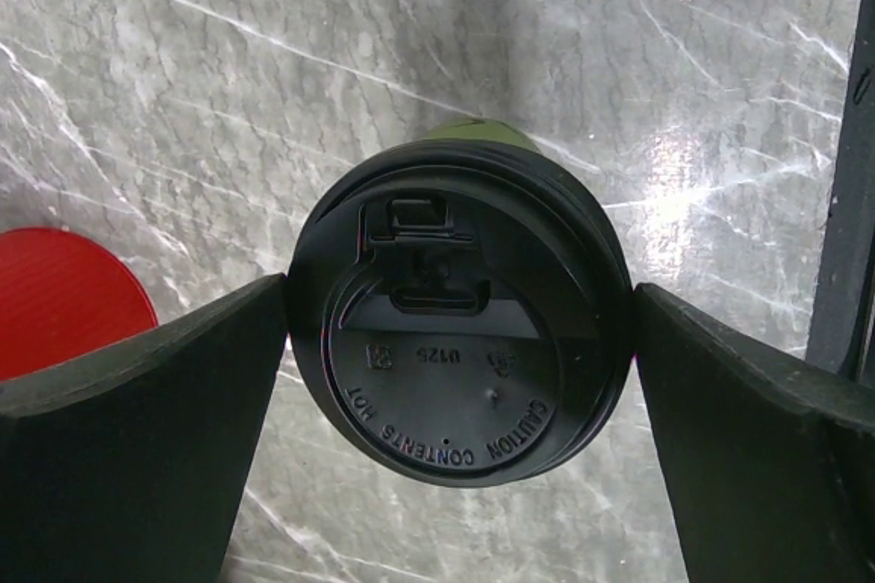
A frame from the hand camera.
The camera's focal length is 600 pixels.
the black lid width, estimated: 3 inches
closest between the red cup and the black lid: the black lid
